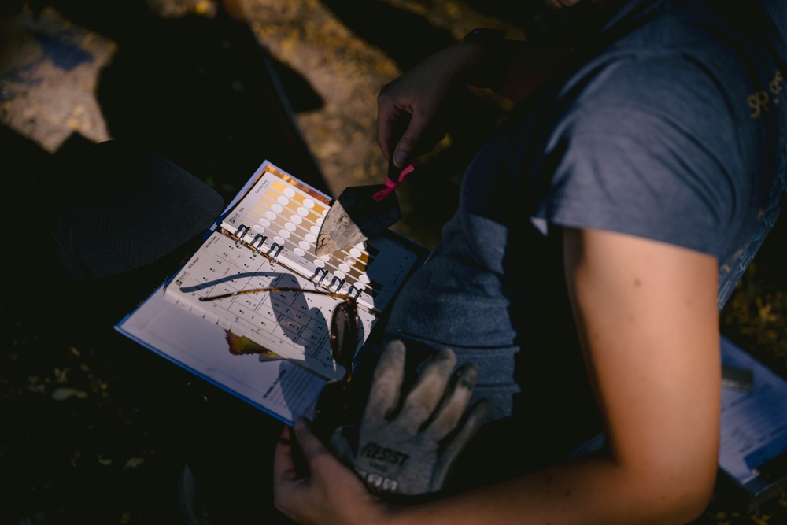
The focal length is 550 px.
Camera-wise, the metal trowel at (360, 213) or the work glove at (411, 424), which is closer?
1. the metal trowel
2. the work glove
2

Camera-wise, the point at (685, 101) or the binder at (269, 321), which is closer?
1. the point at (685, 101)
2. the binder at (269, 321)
1

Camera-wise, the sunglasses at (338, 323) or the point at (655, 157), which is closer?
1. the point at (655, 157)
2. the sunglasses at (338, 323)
1

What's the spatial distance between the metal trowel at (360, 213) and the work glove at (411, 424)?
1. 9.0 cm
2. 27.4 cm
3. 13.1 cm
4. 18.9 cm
2

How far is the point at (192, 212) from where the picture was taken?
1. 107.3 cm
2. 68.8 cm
2

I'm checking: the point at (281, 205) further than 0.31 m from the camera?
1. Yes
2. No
1

